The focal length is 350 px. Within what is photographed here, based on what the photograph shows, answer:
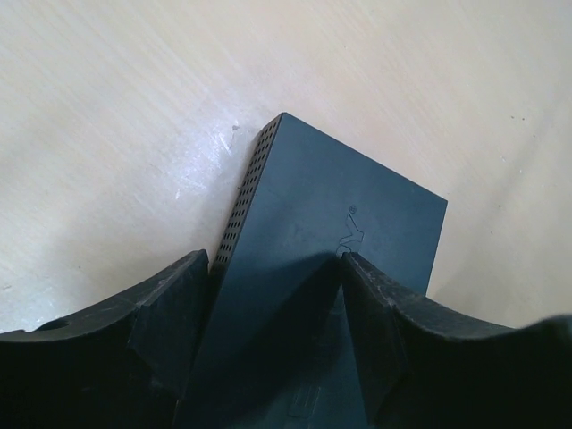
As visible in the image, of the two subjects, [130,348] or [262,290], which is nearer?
[130,348]

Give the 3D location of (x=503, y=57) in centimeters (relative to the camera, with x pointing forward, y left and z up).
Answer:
(24.0, -14.9, 11.2)

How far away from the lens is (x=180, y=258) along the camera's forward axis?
134 millimetres

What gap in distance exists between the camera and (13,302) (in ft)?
0.403

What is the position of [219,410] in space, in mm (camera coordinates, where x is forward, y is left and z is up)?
(125, 25, -69)

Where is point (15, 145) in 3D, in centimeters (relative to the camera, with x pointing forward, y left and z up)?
(12.5, 9.9, 2.7)

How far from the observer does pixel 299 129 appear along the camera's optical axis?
14.1 centimetres

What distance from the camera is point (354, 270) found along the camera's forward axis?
0.124m

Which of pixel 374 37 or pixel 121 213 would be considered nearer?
pixel 121 213

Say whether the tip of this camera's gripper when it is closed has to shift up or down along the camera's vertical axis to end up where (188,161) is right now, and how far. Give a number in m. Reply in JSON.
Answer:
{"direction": "up", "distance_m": 0.041}

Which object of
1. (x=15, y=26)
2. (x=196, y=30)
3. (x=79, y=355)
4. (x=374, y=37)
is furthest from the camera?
(x=374, y=37)

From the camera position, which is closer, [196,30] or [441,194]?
[196,30]

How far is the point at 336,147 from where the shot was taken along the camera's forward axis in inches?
5.83

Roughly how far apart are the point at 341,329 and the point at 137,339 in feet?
0.288

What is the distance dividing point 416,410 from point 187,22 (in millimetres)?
165

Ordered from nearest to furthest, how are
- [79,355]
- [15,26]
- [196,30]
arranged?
[79,355] → [15,26] → [196,30]

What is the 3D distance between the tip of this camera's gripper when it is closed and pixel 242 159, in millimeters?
47

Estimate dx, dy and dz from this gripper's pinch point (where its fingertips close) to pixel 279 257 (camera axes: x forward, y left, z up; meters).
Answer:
(-0.013, -0.002, 0.001)

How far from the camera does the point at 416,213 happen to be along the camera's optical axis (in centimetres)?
16.3

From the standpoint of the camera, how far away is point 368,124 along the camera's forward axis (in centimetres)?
19.0

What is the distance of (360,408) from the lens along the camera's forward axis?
14.8cm

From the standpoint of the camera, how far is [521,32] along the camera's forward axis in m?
0.249

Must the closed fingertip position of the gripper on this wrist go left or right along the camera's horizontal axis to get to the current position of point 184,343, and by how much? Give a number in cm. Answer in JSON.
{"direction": "left", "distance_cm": 2.9}

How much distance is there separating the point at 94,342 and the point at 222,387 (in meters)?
0.073

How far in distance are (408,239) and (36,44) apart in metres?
0.170

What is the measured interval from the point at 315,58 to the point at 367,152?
0.056 m

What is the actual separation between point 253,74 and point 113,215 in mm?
89
